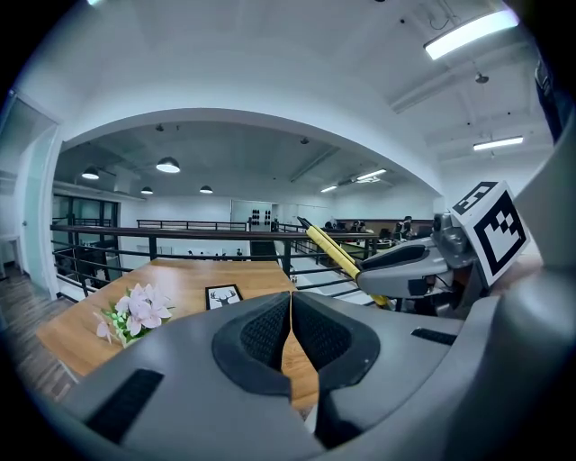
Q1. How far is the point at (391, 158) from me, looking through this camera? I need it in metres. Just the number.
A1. 1.79

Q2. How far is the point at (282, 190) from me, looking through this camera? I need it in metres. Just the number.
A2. 5.63

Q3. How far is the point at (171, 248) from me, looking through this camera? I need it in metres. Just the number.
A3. 4.81

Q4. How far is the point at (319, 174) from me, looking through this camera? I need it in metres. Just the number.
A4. 5.36

